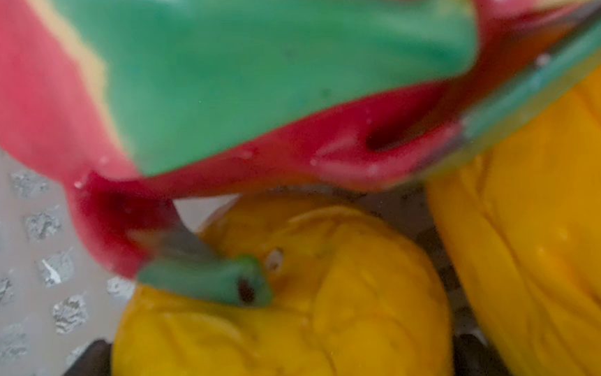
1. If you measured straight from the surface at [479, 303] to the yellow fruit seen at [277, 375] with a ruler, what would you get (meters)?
0.035 meters
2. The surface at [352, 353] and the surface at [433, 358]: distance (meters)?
0.014 meters
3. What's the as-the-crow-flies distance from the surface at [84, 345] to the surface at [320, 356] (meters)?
0.070 meters
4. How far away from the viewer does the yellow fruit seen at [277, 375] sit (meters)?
0.076 meters
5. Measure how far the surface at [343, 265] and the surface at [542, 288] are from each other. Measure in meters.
0.030 meters
